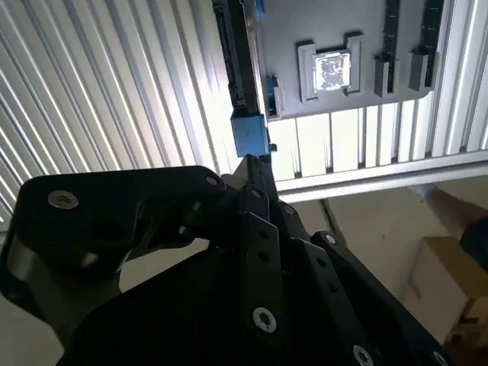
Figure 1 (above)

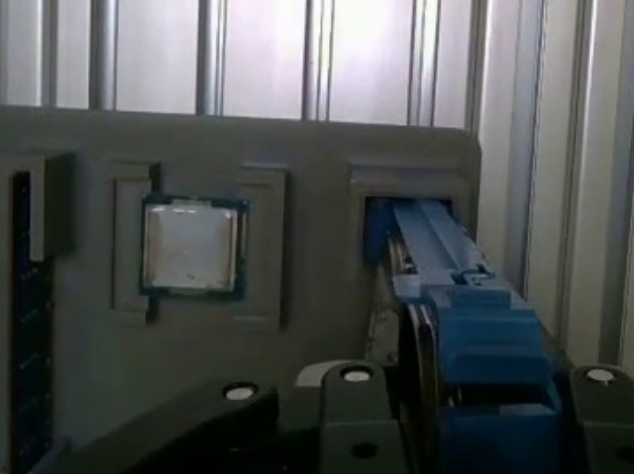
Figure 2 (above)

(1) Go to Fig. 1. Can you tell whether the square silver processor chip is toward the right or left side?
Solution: Right
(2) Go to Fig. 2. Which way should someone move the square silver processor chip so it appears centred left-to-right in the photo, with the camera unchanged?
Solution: Right
